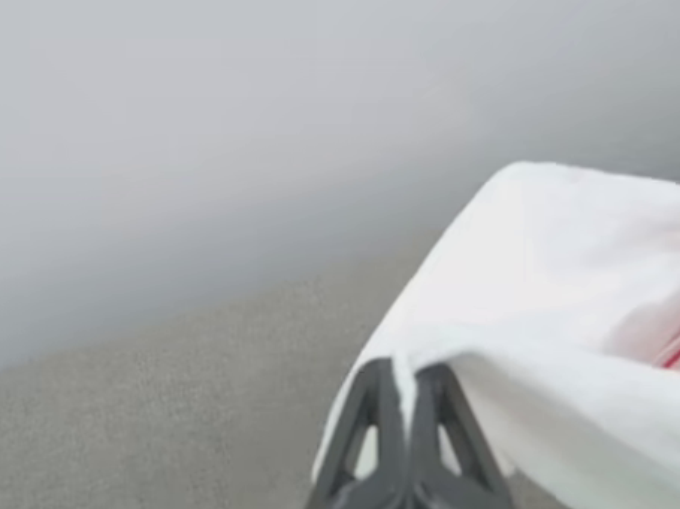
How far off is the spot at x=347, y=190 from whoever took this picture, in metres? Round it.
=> ~0.57 m
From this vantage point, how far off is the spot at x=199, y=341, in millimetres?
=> ~446 mm
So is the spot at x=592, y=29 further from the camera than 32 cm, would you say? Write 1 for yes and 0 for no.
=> 1
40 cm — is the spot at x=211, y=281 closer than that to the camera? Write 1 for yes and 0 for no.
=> 0
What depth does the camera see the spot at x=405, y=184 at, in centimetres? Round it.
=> ~58 cm
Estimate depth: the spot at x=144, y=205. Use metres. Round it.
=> ~0.55 m
